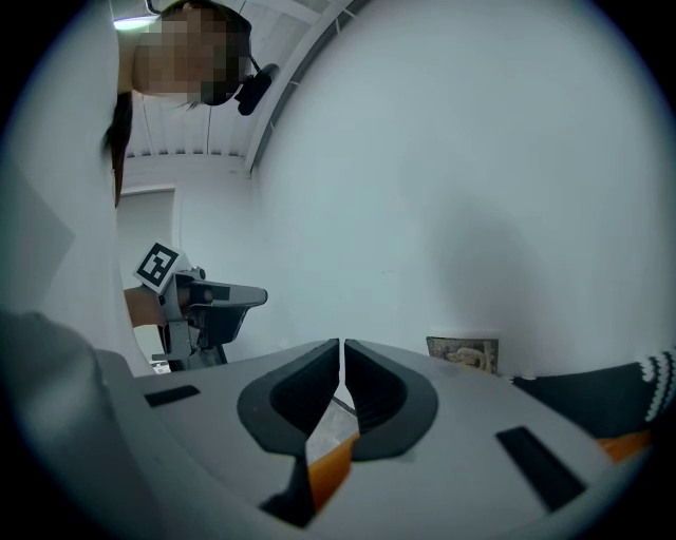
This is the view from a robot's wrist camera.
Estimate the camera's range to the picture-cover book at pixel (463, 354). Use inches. About 14.2 in.
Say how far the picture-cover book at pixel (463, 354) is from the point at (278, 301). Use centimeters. About 162.4 cm.
